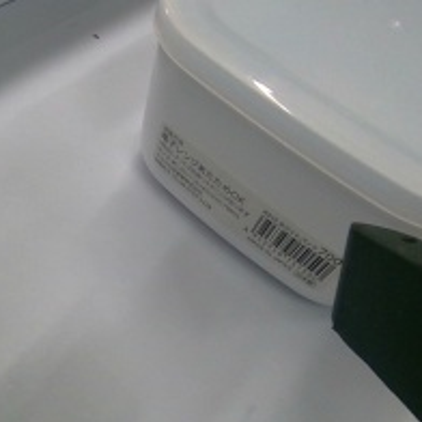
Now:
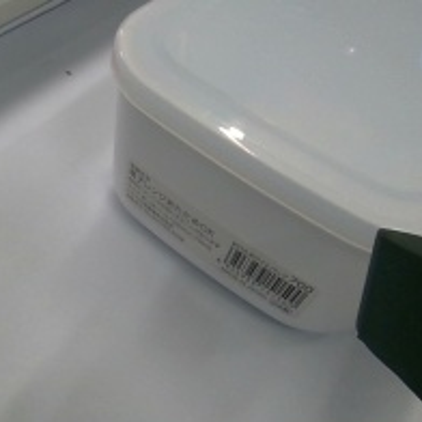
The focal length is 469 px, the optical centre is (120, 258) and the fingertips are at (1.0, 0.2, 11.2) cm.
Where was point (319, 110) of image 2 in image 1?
[364, 80]
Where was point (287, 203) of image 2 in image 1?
[328, 170]
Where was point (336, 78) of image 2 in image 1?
[383, 50]
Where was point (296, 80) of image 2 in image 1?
[342, 49]
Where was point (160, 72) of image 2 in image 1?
[206, 31]
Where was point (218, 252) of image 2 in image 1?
[246, 221]
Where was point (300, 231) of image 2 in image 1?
[336, 200]
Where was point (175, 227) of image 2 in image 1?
[204, 193]
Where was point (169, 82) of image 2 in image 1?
[214, 42]
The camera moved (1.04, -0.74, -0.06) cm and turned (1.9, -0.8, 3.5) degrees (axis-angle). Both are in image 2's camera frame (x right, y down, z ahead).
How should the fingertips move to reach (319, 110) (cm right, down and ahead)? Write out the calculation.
Same point in image 1: (364, 80)
Lens distortion: small
With the camera's turn undone = (364, 80) rotated by (-1.9, 0.8, -3.5) degrees = (358, 82)
Disparity in x = 358 − 319 = 39 px
Pixels from centre = 358 − 120 = 238 px
Depth = (focal length × move right − pixels from centre × move ahead) ÷ disparity = (469 × 1.04 − 238 × (-0.06)) ÷ 39 = (487.76 − (-14.28)) ÷ 39 = 502.04 ÷ 39 = 12.9 cm
Right of the camera = (x − centre x) × depth ÷ focal length = (319 − 120) × 12.9 ÷ 469 = 5.5 cm
Down from the camera = (y − centre y) × depth ÷ focal length = (110 − 258) × 12.9 ÷ 469 = -4.1 cm
Offset = (right, down, depth) − fingertips = (5.5, -4.1, 12.9) − (1.0, 0.2, 11.2) = (4.5, -4.3, 1.7) cm
Is that point where the fingertips would close? no
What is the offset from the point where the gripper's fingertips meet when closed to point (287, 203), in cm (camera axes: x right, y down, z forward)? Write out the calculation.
Same point in image 1: (328, 170)
Lens distortion: small
With the camera's turn undone = (328, 170) rotated by (-1.9, 0.8, -3.5) degrees = (329, 173)
Disparity in x = 329 − 287 = 42 px
Pixels from centre = 329 − 120 = 209 px
Depth = (focal length × move right − pixels from centre × move ahead) ÷ disparity = (469 × 1.04 − 209 × (-0.06)) ÷ 42 = (487.76 − (-12.54)) ÷ 42 = 500.3 ÷ 42 = 11.9 cm
Right of the camera = (x − centre x) × depth ÷ focal length = (287 − 120) × 11.9 ÷ 469 = 4.2 cm
Down from the camera = (y − centre y) × depth ÷ focal length = (203 − 258) × 11.9 ÷ 469 = -1.4 cm
Offset = (right, down, depth) − fingertips = (4.2, -1.4, 11.9) − (1.0, 0.2, 11.2) = (3.2, -1.6, 0.7) cm
Is that point where the fingertips would close? maybe
